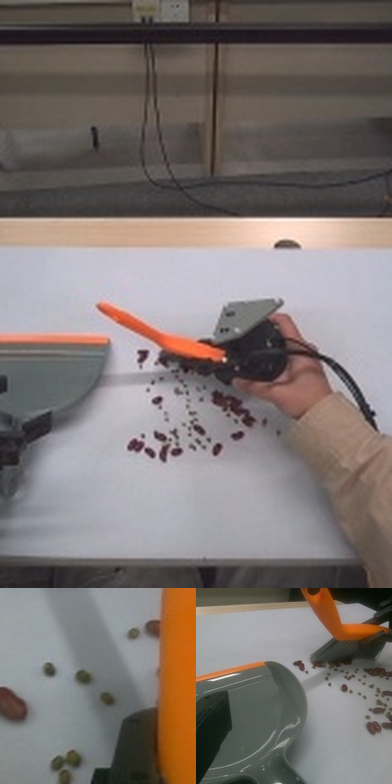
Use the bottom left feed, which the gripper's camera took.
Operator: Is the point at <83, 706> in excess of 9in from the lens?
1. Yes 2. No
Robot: 2
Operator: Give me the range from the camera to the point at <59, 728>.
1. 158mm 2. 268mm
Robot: 1
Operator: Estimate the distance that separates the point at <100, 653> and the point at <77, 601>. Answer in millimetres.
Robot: 31mm
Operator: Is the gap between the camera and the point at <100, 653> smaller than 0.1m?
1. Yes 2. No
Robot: 2
